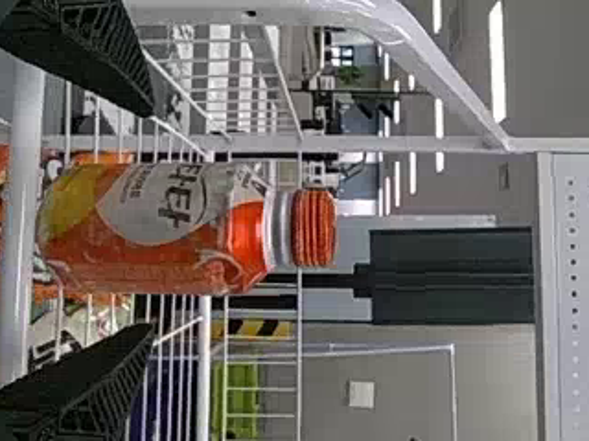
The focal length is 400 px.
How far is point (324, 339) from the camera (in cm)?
202.3
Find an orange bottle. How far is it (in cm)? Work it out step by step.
Position in the image: (155, 228)
Endpoints: (185, 164), (185, 293)
Apparent span = 293 - 164 = 129 px
Real span: about 5.8 cm
Depth = focal length * real span / apparent span = 400 * 5.8 / 129 = 18.0 cm
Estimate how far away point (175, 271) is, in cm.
17.1
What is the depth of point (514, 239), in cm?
136.2
